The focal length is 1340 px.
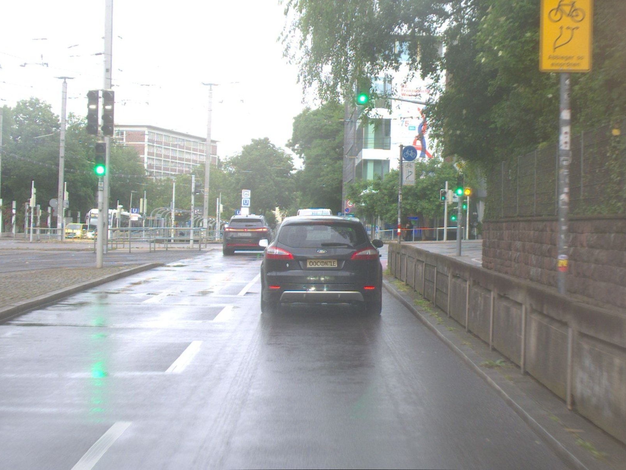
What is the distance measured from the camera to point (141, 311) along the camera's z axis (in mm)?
20916

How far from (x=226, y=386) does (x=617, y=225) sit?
27.0 feet

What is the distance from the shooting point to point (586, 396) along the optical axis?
9452mm

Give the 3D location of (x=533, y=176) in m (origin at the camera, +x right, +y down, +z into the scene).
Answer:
(4.59, -1.22, 27.85)

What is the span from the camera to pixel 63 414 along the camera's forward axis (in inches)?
405

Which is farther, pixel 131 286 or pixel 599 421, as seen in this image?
pixel 131 286

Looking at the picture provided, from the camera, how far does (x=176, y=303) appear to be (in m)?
23.5

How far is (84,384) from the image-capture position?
12.1 metres

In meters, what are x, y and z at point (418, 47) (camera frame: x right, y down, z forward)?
(2.43, -4.29, 30.77)

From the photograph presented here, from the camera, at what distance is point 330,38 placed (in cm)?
3143

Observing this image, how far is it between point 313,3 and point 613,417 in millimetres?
23757

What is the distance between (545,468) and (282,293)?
1095 cm

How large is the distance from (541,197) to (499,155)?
6.58 metres

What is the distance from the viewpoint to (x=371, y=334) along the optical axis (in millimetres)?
18898

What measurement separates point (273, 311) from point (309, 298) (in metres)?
0.57

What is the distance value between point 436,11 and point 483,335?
601 inches

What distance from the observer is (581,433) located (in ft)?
29.8

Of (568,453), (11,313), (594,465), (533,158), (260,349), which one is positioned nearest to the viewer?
(594,465)

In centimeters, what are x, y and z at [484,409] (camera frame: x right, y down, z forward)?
(135, 137, 1057)

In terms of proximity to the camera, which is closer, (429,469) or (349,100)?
(429,469)

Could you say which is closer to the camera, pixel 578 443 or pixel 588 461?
pixel 588 461

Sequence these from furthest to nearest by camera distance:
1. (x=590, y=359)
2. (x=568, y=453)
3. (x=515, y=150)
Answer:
(x=515, y=150) → (x=590, y=359) → (x=568, y=453)

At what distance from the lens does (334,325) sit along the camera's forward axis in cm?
1875
